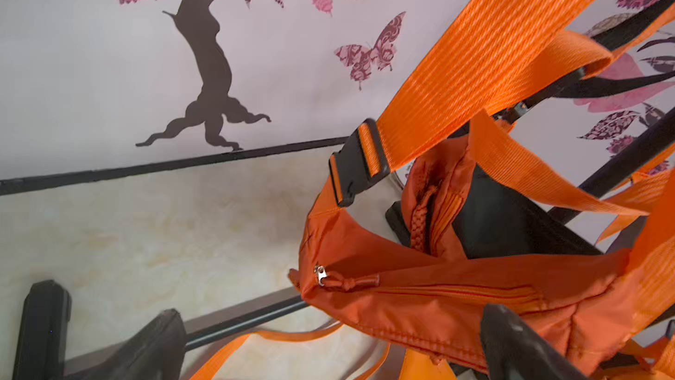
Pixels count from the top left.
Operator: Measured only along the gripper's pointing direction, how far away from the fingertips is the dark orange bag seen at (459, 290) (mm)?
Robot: 104
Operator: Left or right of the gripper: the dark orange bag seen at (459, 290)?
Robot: right
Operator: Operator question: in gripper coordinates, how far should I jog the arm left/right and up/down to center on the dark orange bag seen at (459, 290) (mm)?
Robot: right by 99 and down by 106
